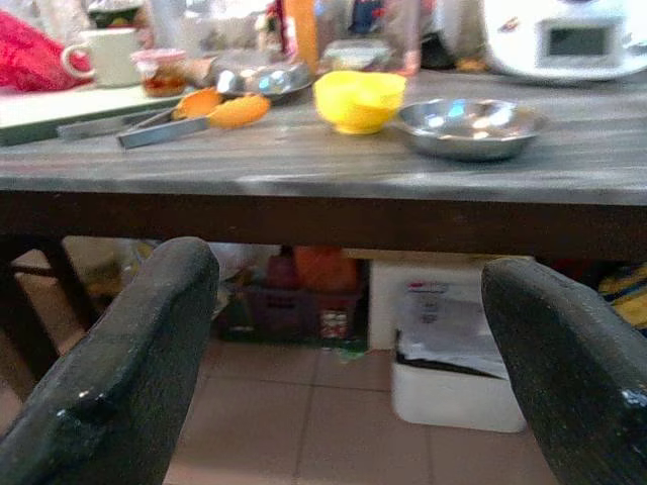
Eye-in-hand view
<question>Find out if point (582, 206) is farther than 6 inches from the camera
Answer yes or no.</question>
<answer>yes</answer>
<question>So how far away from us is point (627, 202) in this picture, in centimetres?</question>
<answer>35.5 centimetres</answer>
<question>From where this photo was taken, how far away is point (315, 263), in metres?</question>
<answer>1.026 metres</answer>
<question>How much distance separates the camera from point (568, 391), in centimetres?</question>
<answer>6.9 centimetres</answer>
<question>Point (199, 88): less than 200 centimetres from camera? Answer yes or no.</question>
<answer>yes</answer>
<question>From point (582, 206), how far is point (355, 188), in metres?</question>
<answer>0.202 metres</answer>
